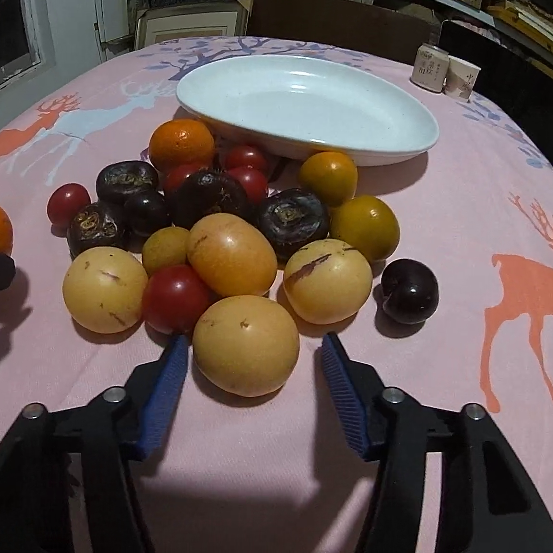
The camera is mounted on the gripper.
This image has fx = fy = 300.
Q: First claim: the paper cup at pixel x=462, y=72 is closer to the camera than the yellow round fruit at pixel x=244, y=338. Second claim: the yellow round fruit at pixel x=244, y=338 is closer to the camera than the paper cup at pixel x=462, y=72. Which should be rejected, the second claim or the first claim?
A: the first claim
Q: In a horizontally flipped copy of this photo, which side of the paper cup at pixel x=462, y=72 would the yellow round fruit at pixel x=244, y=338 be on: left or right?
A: right
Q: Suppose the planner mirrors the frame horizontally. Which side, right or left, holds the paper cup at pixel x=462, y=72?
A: left
